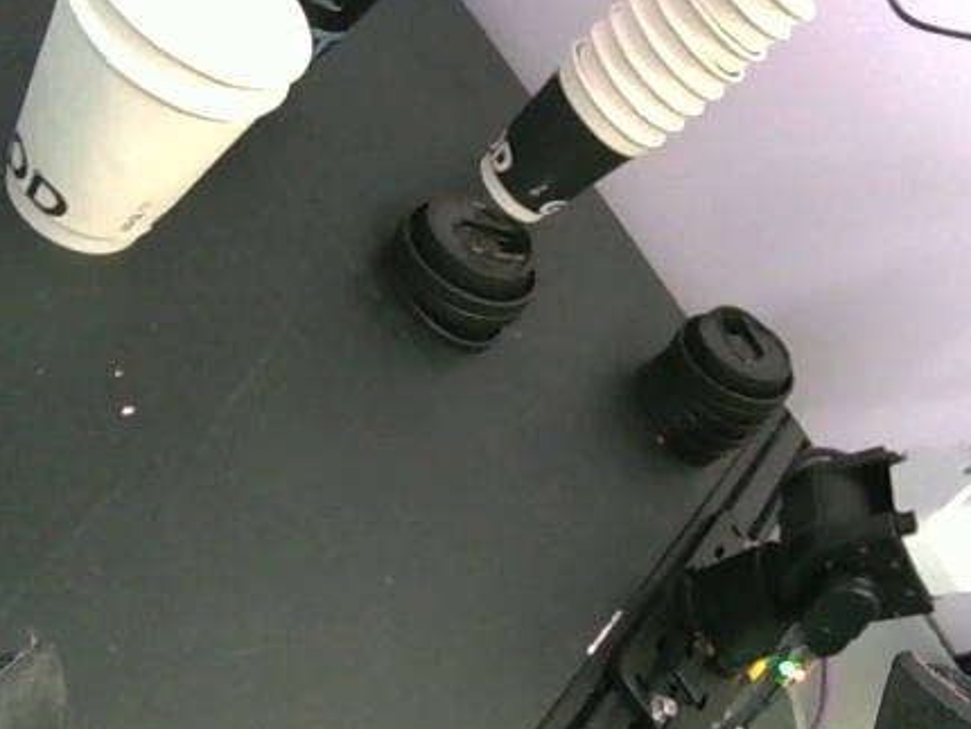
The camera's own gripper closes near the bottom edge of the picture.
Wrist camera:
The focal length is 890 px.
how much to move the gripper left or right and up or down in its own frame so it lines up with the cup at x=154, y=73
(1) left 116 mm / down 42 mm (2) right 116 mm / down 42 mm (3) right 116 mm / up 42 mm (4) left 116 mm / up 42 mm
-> 4
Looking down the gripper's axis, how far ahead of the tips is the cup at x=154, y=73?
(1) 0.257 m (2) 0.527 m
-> 1
